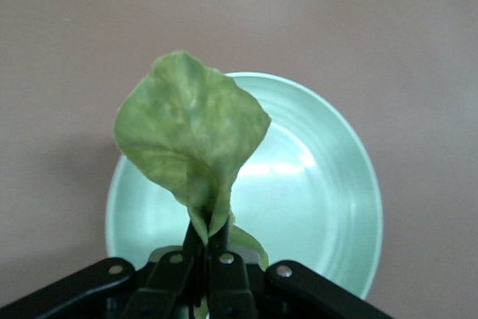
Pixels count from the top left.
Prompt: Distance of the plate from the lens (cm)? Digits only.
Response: 27.1

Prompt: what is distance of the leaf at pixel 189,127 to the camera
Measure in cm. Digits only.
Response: 15.2

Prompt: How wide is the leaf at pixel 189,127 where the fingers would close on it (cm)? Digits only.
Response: 6.0

